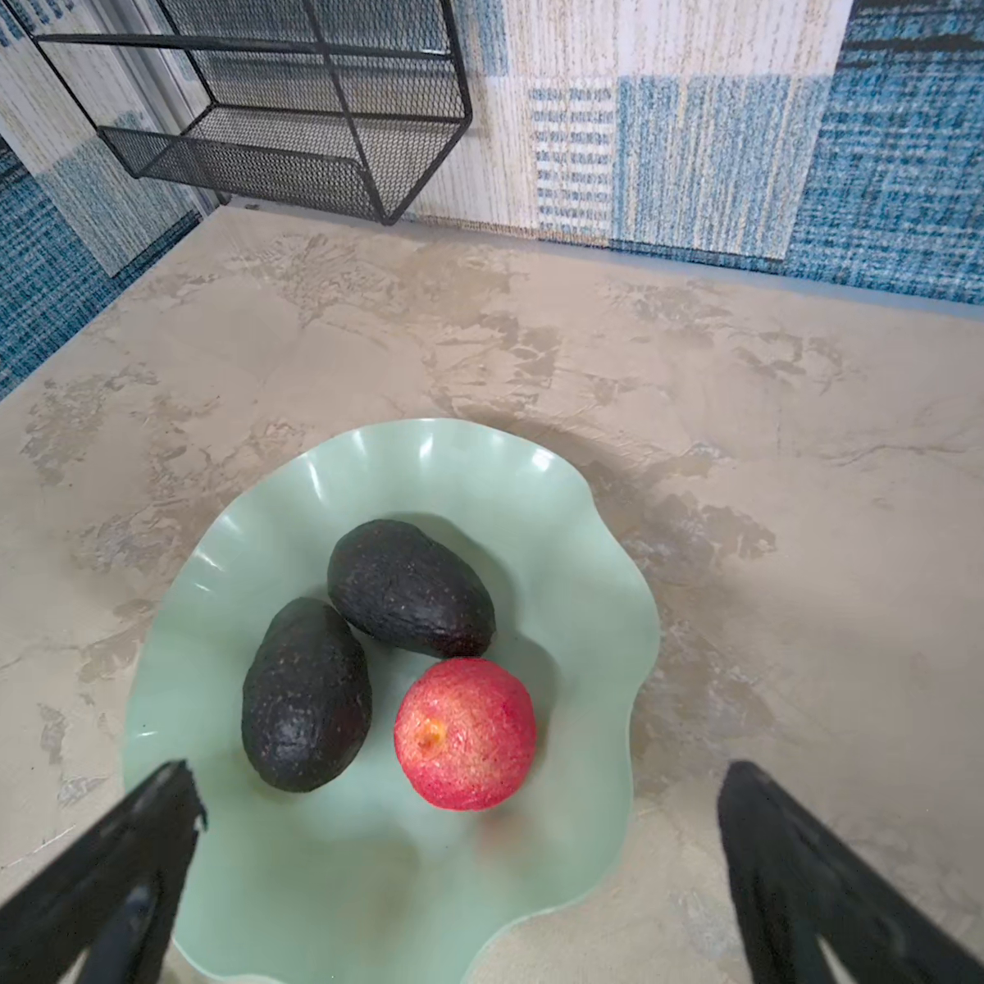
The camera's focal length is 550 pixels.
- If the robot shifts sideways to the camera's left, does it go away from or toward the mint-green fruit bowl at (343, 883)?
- Toward
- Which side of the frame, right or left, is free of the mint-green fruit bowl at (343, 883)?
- Right
